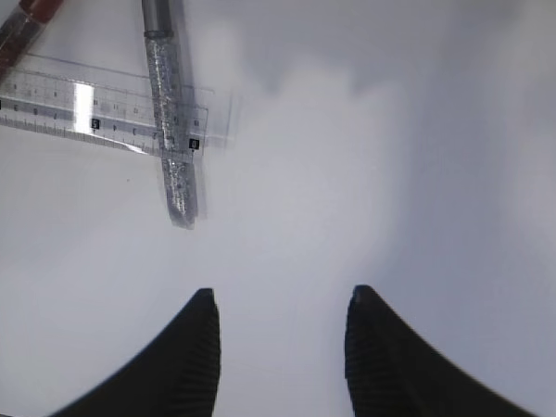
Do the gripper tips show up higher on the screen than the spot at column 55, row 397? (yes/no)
Yes.

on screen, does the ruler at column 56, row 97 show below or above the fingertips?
The ruler at column 56, row 97 appears above the fingertips in the camera image.

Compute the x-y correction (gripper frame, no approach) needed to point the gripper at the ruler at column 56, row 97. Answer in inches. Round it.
The gripper should go 4 in to the left and 1 in up.

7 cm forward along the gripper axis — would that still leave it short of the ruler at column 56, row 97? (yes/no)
yes

